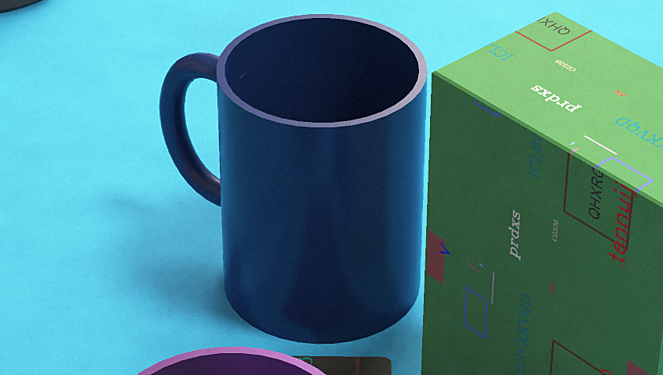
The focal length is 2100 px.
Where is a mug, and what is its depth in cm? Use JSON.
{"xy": [309, 182], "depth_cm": 74.5}
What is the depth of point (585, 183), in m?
0.635
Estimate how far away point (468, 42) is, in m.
0.963
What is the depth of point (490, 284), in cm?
69.3
